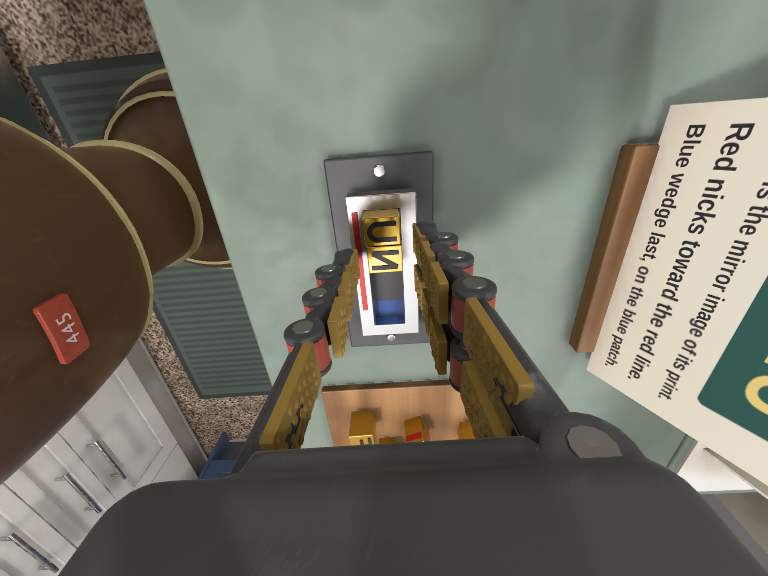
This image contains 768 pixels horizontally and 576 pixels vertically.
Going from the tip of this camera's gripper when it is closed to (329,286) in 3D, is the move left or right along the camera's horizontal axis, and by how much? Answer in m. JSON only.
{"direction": "left", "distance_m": 0.027}

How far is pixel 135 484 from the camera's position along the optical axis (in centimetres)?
115.1

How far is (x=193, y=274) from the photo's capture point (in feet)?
3.738

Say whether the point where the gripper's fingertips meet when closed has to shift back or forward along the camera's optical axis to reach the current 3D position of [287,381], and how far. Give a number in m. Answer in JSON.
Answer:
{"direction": "back", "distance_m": 0.080}

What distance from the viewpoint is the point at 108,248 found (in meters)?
0.325

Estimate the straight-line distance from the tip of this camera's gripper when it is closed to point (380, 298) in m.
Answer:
0.071

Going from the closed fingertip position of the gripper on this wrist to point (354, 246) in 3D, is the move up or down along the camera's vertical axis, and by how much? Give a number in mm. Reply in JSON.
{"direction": "up", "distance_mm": 20}

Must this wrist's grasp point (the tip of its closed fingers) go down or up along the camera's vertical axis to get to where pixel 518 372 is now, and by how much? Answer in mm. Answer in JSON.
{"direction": "down", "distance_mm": 26}

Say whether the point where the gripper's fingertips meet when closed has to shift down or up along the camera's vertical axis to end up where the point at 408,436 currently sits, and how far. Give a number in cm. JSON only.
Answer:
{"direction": "down", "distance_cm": 14.8}

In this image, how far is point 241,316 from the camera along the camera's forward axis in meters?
1.227

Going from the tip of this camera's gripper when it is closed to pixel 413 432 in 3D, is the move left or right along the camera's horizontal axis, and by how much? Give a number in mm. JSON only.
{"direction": "right", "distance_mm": 27}

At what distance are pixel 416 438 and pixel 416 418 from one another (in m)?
0.021

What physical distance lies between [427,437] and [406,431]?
0.069 ft

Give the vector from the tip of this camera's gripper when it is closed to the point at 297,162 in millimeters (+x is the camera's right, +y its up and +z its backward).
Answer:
(-58, 75, -31)

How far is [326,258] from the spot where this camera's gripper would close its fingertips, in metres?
0.078

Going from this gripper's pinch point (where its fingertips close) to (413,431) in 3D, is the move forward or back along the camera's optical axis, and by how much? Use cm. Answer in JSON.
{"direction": "forward", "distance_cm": 12.0}

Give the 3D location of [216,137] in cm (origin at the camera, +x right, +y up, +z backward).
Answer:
(-10.6, 9.5, -19.2)

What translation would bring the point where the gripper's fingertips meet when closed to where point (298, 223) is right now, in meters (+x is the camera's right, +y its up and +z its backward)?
(-0.063, 0.039, -0.050)

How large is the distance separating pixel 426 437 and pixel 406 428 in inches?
0.80

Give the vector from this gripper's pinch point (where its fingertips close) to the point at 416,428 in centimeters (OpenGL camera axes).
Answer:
(3.0, -14.2, -12.1)
